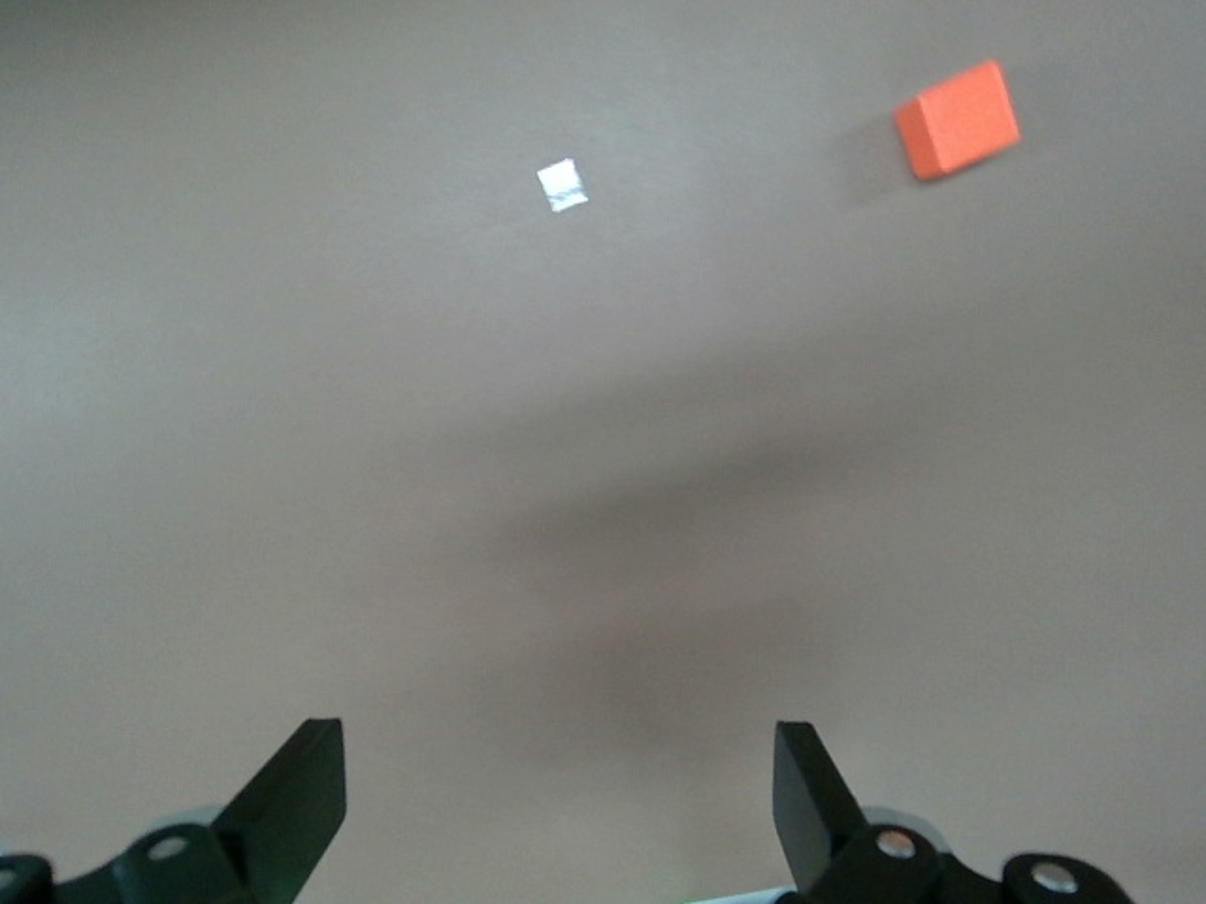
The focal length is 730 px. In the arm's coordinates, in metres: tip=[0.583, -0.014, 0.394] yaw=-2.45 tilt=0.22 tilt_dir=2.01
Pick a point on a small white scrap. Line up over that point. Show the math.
Small white scrap: at (560, 185)
Spot straight below the gripper: (623, 383)
Error right in the image ≈ -0.042 m
Error up in the image ≈ 0.142 m
Image right, in the arm's axes = (cos(yaw), sin(yaw)) = (cos(-2.45), sin(-2.45)) = (-0.770, -0.638)
Image up, in the arm's axes = (-sin(yaw), cos(yaw)) = (0.638, -0.770)
Move = error right · image right + error up · image up = -0.042 · (-0.770, -0.638) + 0.142 · (0.638, -0.770) = (0.123, -0.083) m
New position = tip + move = (0.583, -0.014) + (0.123, -0.083) = (0.706, -0.097) m
Length of the move = √(0.123² + (-0.083)²) = 0.148 m
Lined up already (within 0.02 m)? 0.148 ≥ 0.02, so no
